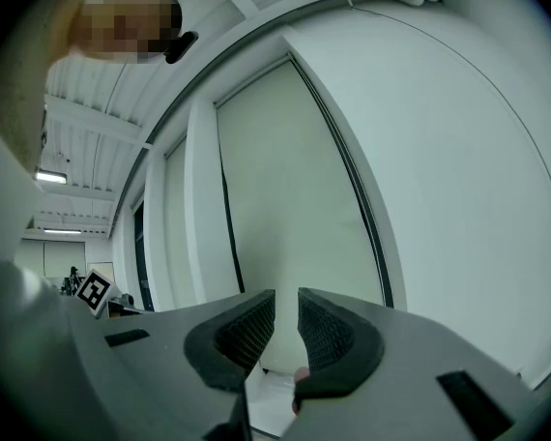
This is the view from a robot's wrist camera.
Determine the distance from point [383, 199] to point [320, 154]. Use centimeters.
44.9 cm.

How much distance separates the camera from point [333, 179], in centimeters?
63.9 cm.

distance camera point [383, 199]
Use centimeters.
32.7 cm.

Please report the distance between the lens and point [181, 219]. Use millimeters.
1146 mm.

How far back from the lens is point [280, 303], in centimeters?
73.2 cm.

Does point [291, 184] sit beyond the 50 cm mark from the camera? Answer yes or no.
Yes.

